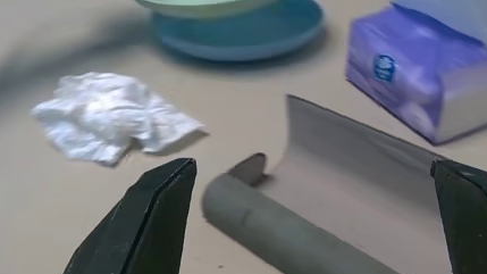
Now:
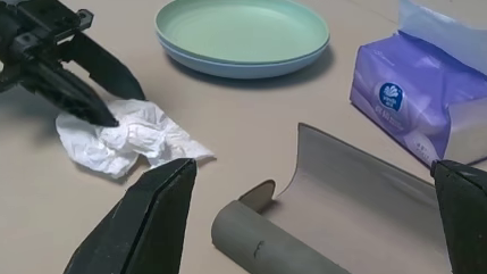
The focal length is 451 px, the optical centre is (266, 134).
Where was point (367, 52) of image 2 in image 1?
[360, 26]
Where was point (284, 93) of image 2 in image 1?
[279, 73]
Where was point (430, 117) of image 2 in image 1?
[424, 86]
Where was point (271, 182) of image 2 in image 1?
[262, 155]
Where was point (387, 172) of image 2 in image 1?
[376, 138]
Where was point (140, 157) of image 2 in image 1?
[130, 141]
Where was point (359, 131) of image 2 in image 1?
[354, 106]
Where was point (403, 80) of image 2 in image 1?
[396, 51]
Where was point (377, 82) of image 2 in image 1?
[370, 55]
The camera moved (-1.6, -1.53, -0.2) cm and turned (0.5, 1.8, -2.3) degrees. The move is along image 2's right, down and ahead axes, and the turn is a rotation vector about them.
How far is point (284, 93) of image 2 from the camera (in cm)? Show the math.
Match in image 1: (279, 73)
Lens distortion: small
Without the rotation = (279, 73) rotated by (-0.5, -1.8, 2.3) degrees = (267, 77)
Shift in x = 267 - 284 = -17 px
Pixels from centre = 267 - 266 = 1 px
Depth = (focal length × move right - pixels from centre × move ahead) / shift = (451 × (-1.6) - 1 × (-0.2)) / (-17) = (-721.6 - (-0.2)) / (-17) = -721.4 / (-17) = 42.4 cm
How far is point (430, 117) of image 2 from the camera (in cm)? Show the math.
Match in image 1: (424, 86)
Lens distortion: small
Without the rotation = (424, 86) rotated by (-0.5, -1.8, 2.3) degrees = (410, 96)
Shift in y = 96 - 117 = -21 px
Pixels from centre = 96 - 134 = -38 px
Depth = (focal length × move down - pixels from centre × move ahead) / shift = (451 × (-1.53) - (-38) × (-0.2)) / (-21) = (-690.03 - 7.6) / (-21) = -697.63 / (-21) = 33.2 cm
